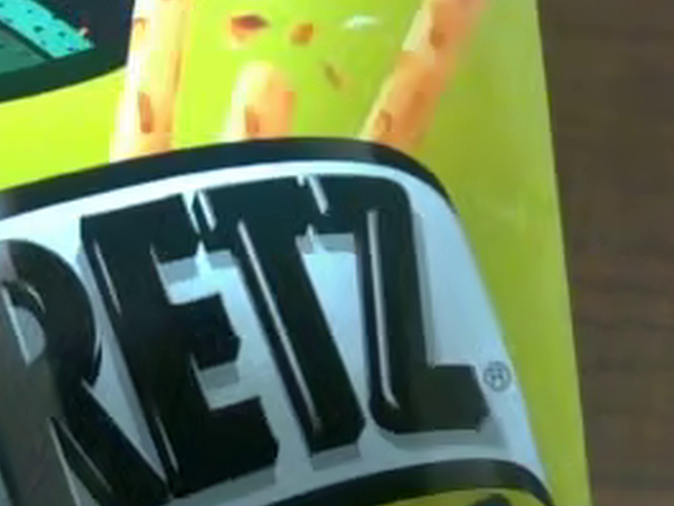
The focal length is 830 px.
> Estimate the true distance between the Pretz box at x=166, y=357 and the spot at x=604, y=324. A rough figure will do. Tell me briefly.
Estimated: 0.06 meters.
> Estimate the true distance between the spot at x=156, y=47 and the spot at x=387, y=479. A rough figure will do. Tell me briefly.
Estimated: 0.04 meters.
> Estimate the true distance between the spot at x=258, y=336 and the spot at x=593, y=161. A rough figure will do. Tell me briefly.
Estimated: 0.06 meters.
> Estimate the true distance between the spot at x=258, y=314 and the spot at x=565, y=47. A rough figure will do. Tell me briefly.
Estimated: 0.06 meters.
